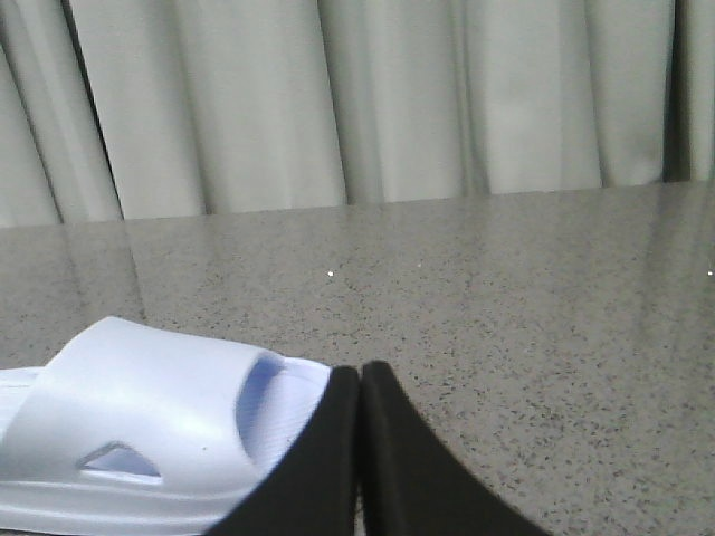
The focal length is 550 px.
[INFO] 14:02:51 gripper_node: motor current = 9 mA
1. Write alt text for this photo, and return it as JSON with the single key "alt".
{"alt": "A pale slipper on a speckled surface, with a dark gripper in front and light curtains behind"}
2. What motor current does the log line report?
9 mA
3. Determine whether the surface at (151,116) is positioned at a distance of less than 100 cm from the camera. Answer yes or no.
Yes.
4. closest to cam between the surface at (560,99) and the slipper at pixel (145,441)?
That would be the slipper at pixel (145,441).
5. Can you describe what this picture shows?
A pale, whitish-blue slipper lies on a speckled grey-brown surface in front of light curtains, with a dark gripper reaching in from the bottom edge.
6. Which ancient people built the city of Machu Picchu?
Machu Picchu was built by the Inca in the 15th century.
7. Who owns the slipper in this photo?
I can't tell from the photo who owns the slipper.
